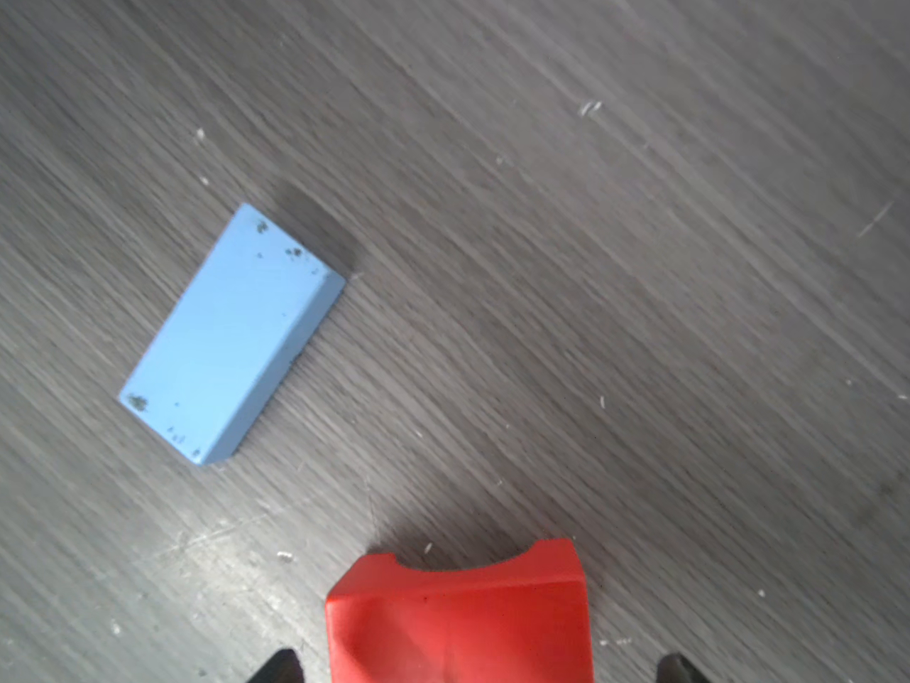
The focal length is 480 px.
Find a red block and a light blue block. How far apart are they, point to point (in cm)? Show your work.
Red block: pixel (473, 644), depth ≈ 10.2 cm
Light blue block: pixel (255, 303), depth ≈ 12.2 cm
Gap across the image ≈ 9.1 cm
Depth gap = 12.2 − 10.2 = 2.0 cm
Straight-line distance = √(gap across the image² + depth gap²) = √(9.1² + 2.0²) = 9.3 cm
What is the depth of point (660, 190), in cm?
12.9
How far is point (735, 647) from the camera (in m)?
0.131
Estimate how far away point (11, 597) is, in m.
0.145
